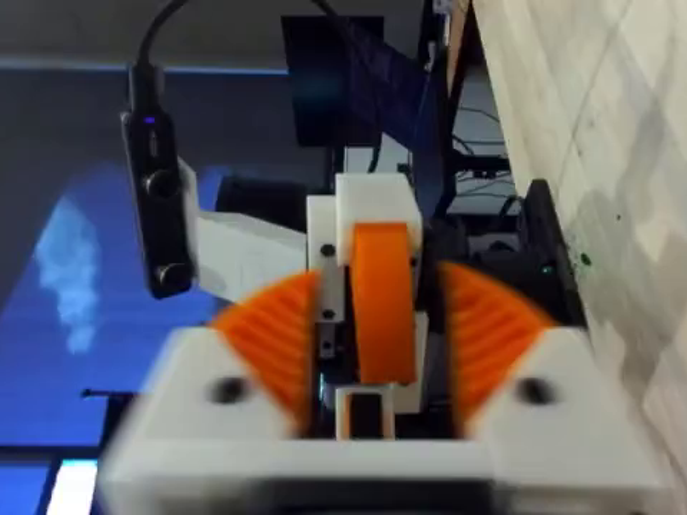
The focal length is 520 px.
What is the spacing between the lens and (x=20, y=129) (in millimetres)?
3133

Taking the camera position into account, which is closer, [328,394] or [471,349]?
[471,349]

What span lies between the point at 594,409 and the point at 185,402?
106mm

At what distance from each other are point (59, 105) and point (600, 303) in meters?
3.585

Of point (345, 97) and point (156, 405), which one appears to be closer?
point (156, 405)

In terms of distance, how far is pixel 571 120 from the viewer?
409 mm

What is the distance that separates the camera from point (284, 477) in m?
0.114

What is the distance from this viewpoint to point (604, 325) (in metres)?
0.351

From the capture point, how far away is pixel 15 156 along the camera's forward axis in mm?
3038

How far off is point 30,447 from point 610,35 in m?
2.663

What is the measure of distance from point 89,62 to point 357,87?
293.6 cm

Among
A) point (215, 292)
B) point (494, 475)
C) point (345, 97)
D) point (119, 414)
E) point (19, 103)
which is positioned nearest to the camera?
point (494, 475)

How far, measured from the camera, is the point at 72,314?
2.603 meters

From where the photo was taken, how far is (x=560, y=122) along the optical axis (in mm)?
432

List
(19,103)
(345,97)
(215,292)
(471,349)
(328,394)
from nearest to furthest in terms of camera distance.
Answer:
(471,349) → (328,394) → (215,292) → (345,97) → (19,103)

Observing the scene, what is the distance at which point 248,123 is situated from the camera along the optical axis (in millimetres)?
3234

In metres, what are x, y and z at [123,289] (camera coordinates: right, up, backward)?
(-1.095, -0.160, -2.670)

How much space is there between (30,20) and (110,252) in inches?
62.76

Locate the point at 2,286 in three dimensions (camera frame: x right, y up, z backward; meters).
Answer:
(-1.678, -0.144, -2.654)

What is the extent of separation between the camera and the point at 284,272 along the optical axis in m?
0.304

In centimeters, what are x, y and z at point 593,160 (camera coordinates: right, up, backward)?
(18.1, 7.0, -37.0)

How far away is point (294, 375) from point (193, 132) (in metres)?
3.256

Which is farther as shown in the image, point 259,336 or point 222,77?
point 222,77
